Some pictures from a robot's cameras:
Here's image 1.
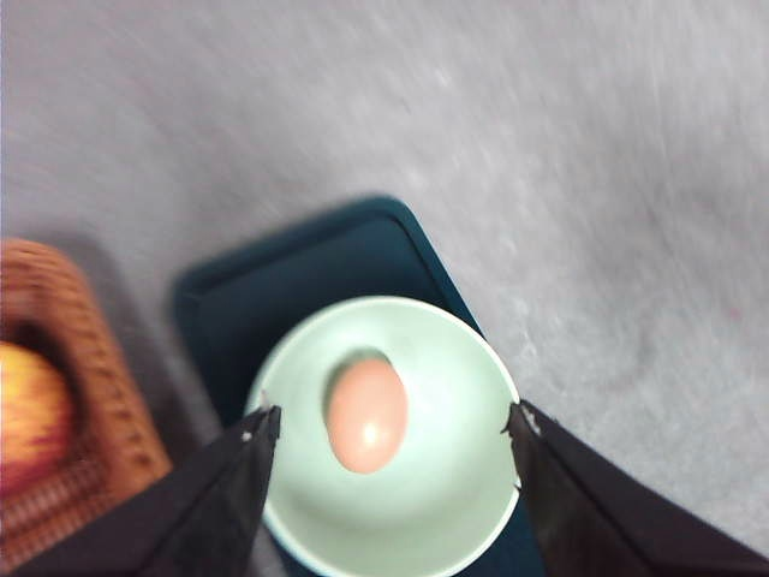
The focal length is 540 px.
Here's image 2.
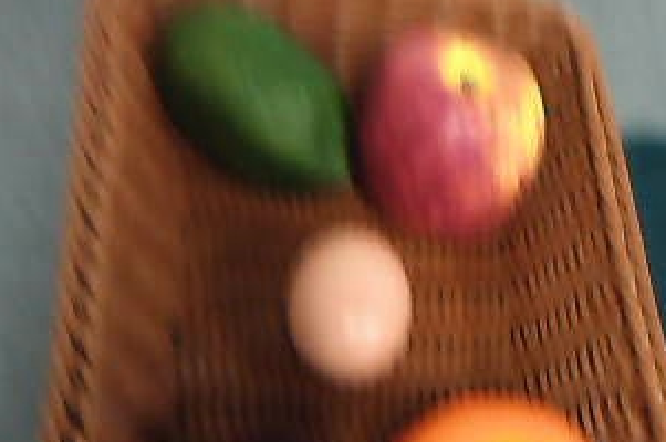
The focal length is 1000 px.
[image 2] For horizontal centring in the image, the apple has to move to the left.
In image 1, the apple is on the left.
